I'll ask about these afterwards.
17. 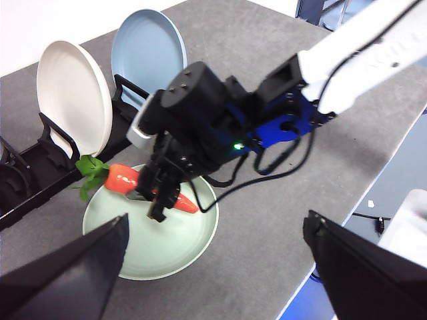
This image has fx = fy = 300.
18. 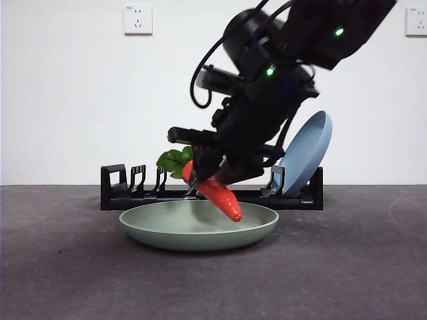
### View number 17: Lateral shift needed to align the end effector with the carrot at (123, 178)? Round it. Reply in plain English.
6 inches left, more or less.

